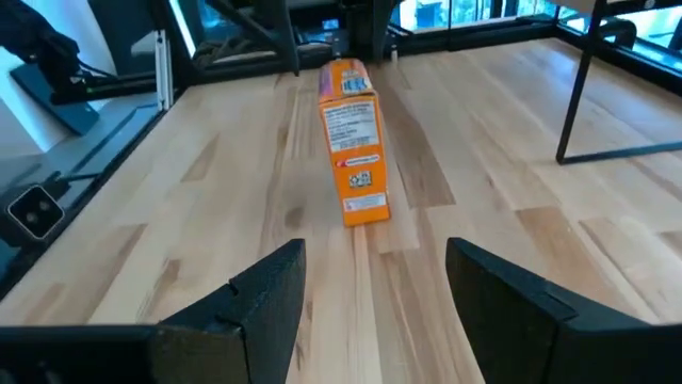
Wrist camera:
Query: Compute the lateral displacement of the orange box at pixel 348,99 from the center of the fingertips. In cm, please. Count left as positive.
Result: 1
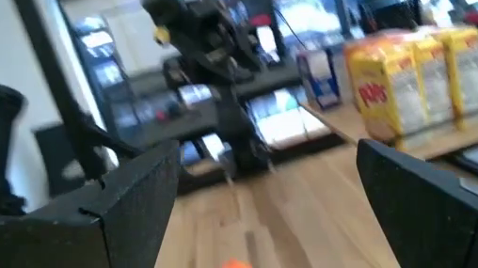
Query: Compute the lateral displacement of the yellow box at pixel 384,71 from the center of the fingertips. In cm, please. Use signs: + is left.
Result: -15
